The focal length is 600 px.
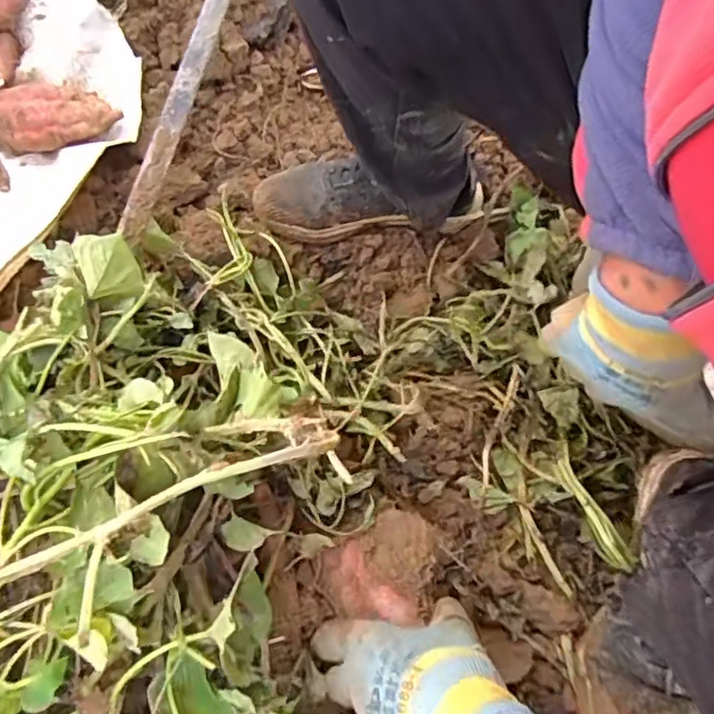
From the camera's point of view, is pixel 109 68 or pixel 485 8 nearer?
pixel 485 8

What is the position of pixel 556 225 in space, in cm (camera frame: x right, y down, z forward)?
(21.9, -15.7, 72.1)

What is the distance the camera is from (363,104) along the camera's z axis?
1.521ft

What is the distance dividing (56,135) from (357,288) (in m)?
0.393

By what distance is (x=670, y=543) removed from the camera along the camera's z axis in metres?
0.506

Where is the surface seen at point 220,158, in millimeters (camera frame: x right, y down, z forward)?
(-168, -244, 691)

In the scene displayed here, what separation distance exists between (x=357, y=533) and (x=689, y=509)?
247 millimetres

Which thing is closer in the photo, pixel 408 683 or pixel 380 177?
pixel 408 683

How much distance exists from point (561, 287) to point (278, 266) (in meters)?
0.304

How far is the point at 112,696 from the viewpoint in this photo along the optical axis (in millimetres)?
357

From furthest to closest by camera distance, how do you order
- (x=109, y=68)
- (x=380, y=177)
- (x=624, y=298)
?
1. (x=109, y=68)
2. (x=380, y=177)
3. (x=624, y=298)

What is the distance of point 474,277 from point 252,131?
12.58 inches

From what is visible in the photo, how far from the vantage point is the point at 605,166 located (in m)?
0.337

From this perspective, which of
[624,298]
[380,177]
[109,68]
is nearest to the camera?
[624,298]

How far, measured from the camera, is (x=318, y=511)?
19.53 inches

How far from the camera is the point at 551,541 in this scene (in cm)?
61.2

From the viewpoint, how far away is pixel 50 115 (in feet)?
2.001

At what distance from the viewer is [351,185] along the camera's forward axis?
0.655 meters

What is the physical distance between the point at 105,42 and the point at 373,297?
443mm

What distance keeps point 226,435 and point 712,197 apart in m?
0.278

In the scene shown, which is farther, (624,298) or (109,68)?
(109,68)

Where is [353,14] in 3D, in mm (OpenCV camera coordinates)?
(-3, -217, 359)

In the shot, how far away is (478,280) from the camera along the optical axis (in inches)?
27.97
